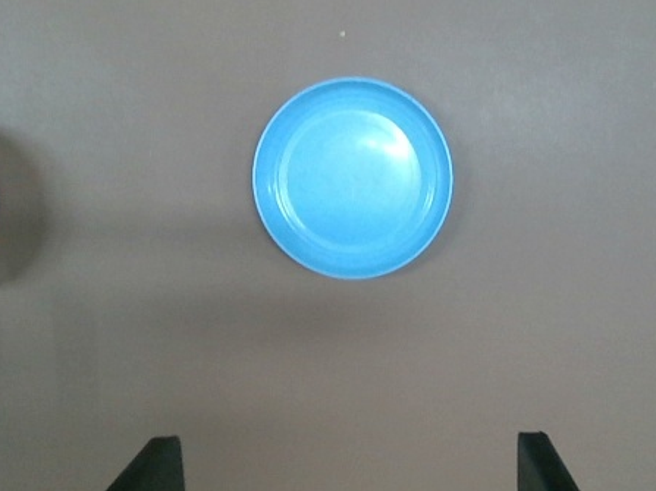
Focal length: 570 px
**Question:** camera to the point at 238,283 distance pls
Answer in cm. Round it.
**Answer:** 61 cm

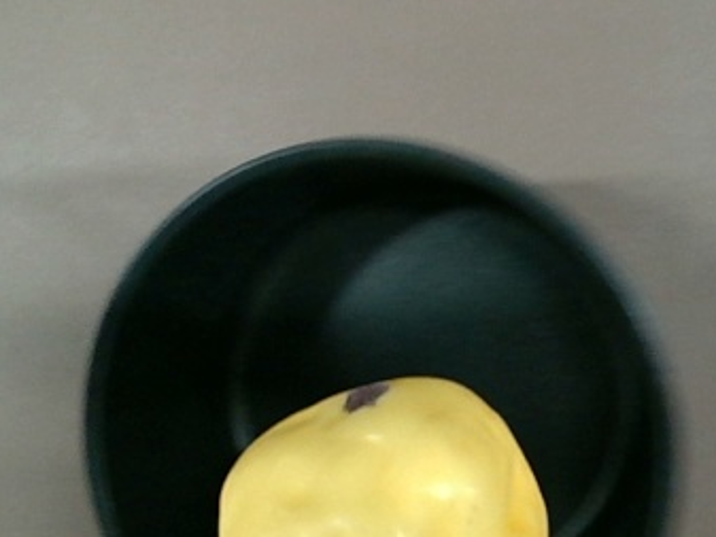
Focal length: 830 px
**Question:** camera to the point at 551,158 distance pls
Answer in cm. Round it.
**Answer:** 29 cm

